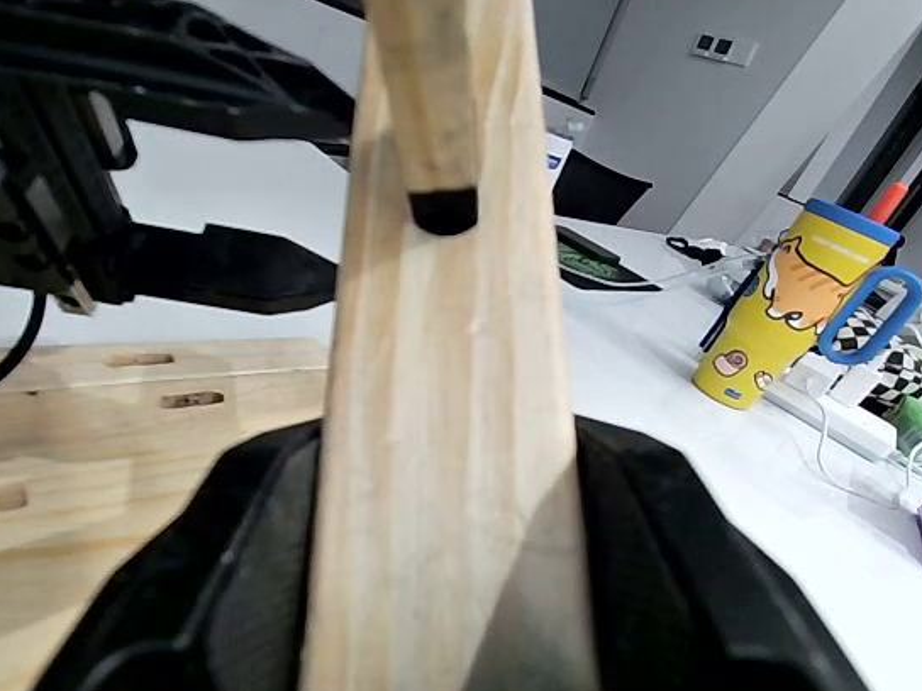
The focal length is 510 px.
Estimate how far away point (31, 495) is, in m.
0.187
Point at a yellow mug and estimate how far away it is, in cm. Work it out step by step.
Position in the image: (821, 275)
Endpoints: (753, 278), (868, 359)
Size in pixels = √((868 - 753)² + (359 - 278)²) = 141 px
True size ≈ 13.3 cm
Depth = focal length × true size / size in pixels = 510 × 13.3 / 141 = 48.1 cm
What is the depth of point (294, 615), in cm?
7.0
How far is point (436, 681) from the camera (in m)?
0.067
